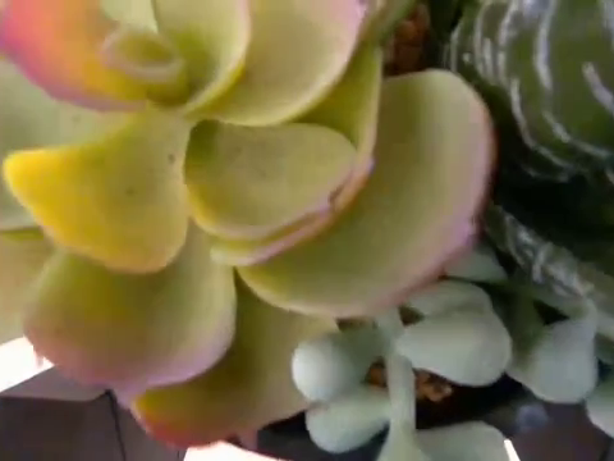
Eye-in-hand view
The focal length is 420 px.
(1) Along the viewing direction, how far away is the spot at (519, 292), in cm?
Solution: Approximately 8.3 centimeters.
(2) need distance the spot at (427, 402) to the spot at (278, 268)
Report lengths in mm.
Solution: Approximately 51 millimeters.
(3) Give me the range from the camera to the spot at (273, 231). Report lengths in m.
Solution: Approximately 0.063 meters.
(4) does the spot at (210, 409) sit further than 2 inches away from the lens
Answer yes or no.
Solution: Yes.
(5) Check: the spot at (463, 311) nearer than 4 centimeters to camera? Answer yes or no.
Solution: No.
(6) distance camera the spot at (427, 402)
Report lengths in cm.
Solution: Approximately 9.1 centimeters.
